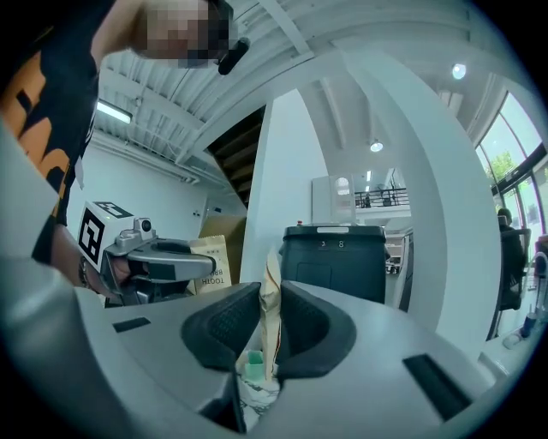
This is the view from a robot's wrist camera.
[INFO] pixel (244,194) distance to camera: 2.65m.
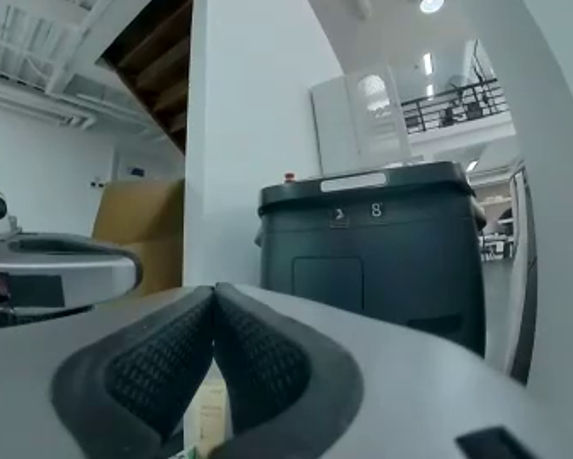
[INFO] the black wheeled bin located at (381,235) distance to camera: 0.56m.
